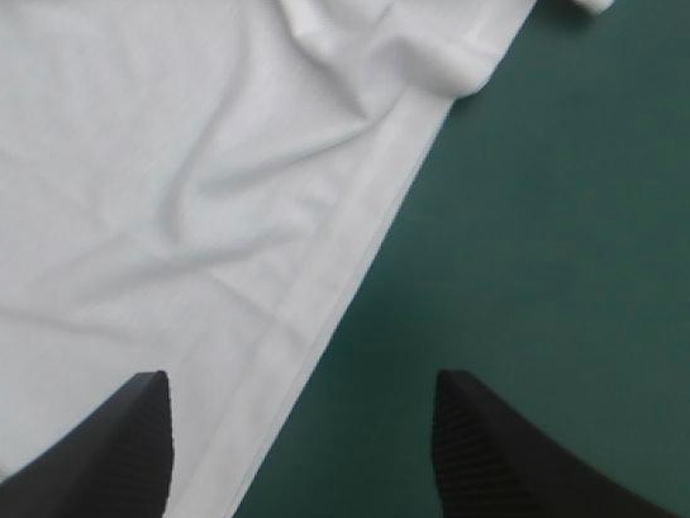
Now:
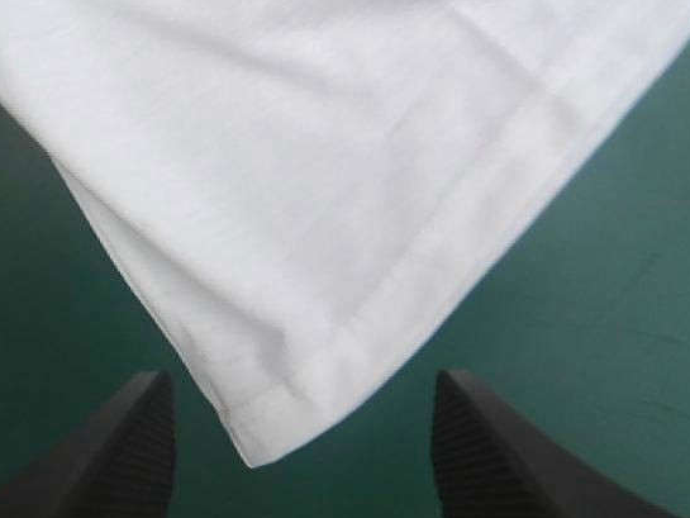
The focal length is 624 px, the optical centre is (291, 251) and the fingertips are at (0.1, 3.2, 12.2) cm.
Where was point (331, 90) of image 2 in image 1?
[133, 340]
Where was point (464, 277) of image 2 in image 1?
[251, 463]
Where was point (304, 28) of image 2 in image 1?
[107, 301]
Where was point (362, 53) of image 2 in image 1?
[152, 312]
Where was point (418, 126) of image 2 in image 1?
[200, 356]
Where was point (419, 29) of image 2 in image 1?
[189, 291]
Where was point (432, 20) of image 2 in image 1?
[197, 284]
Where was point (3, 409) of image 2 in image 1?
out of view
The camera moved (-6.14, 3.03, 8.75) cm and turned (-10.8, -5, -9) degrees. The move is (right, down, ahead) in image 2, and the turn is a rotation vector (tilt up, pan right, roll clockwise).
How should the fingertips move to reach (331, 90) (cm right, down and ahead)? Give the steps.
In image 1: (133, 340)
Lens distortion: small
With the camera's turn undone = (133, 340) rotated by (10.8, 5, 9) degrees = (188, 201)
Parallax in x = 188 - 331 = -143 px
Pixels from centre = 188 - 291 = -103 px
Depth = (focal length · move right - pixels from centre · move ahead) / parallax = (624 · (-6.14) - (-103) · 8.75) / (-143) = (-3831.36 - (-901.25)) / (-143) = -2930.11 / (-143) = 20.5 cm
Right of the camera = (x - centre x) · depth / focal length = (331 - 291) · 20.5 / 624 = 1.3 cm
Down from the camera = (y - centre y) · depth / focal length = (90 - 251) · 20.5 / 624 = -5.3 cm
Offset = (right, down, depth) - fingertips = (1.3, -5.3, 20.5) - (0.1, 3.2, 12.2) = (1.2, -8.5, 8.3) cm
Between the fingers? no
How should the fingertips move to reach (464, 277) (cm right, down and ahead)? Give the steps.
In image 1: (251, 463)
Lens distortion: small
With the camera's turn undone = (251, 463) rotated by (10.8, 5, 9) degrees = (284, 334)
Parallax in x = 284 - 464 = -180 px
Pixels from centre = 284 - 291 = -7 px
Depth = (focal length · move right - pixels from centre · move ahead) / parallax = (624 · (-6.14) - (-7) · 8.75) / (-180) = (-3831.36 - (-61.25)) / (-180) = -3770.11 / (-180) = 20.9 cm
Right of the camera = (x - centre x) · depth / focal length = (464 - 291) · 20.9 / 624 = 5.8 cm
Down from the camera = (y - centre y) · depth / focal length = (277 - 251) · 20.9 / 624 = 0.9 cm
Offset = (right, down, depth) - fingertips = (5.8, 0.9, 20.9) - (0.1, 3.2, 12.2) = (5.7, -2.3, 8.7) cm
Between the fingers? no
